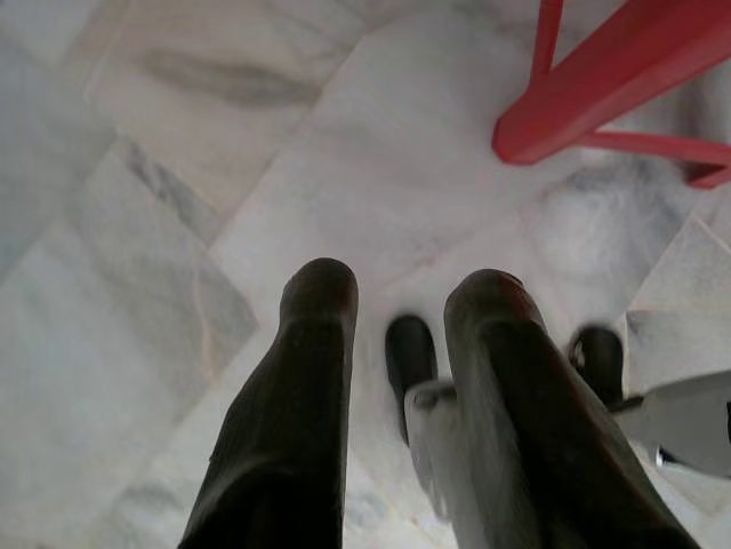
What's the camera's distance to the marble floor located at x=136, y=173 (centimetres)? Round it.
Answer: 64
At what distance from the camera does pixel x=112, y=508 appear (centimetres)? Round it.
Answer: 67
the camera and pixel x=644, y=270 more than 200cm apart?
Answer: no
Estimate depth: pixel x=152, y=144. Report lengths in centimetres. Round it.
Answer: 64
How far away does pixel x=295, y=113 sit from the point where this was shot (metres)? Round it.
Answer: 0.64
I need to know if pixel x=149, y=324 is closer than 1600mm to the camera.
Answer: yes
